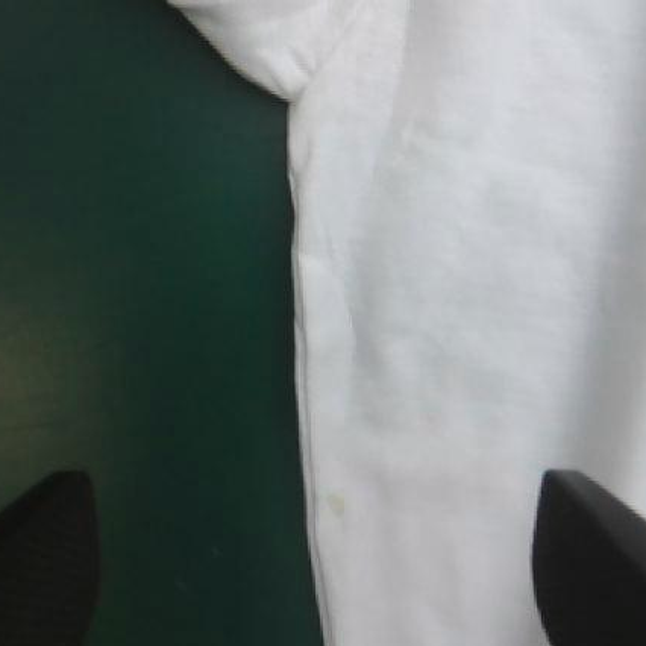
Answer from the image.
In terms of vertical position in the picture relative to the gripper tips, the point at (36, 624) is further down.
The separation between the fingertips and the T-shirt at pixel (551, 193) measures 0.106 meters.
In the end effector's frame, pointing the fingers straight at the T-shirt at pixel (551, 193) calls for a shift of 0.057 meters to the right and 0.038 meters up.
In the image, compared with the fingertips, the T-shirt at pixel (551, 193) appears higher.
